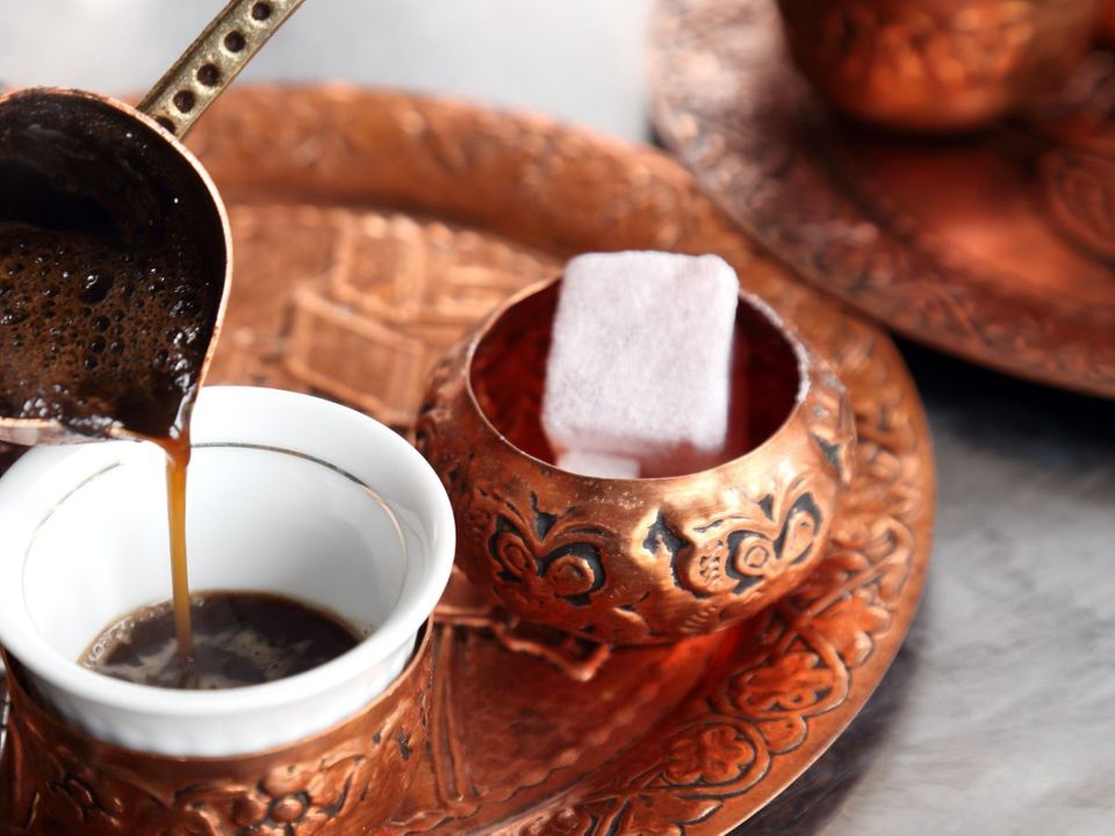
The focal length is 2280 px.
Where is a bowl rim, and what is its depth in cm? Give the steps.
Position in the image: (652, 481)
Edge pixels: (461, 382), (806, 401)
Size in the image = sqrt((806 - 461)^2 + (401 - 382)^2) = 346 px
Real size: about 5.2 cm
Distance from the camera = focal length * real size / size in the image = 2280 * 5.2 / 346 = 34.3 cm
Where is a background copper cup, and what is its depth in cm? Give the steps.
Position in the image: (635, 523)
Edge pixels: (439, 475), (834, 504)
Size in the image = sqrt((834 - 439)^2 + (504 - 475)^2) = 396 px
Real size: about 5.7 cm
Distance from the camera = focal length * real size / size in the image = 2280 * 5.7 / 396 = 32.8 cm
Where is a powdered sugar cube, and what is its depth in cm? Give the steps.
Position in the image: (641, 361)
Edge pixels: (599, 475), (664, 254)
Size in the image = sqrt((664 - 599)^2 + (475 - 254)^2) = 230 px
Real size: about 3.4 cm
Distance from the camera = focal length * real size / size in the image = 2280 * 3.4 / 230 = 33.7 cm
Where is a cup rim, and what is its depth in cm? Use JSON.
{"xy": [192, 703], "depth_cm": 28.3}
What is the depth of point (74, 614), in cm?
32.4
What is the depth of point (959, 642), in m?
0.35
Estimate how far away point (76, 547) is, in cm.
32.2
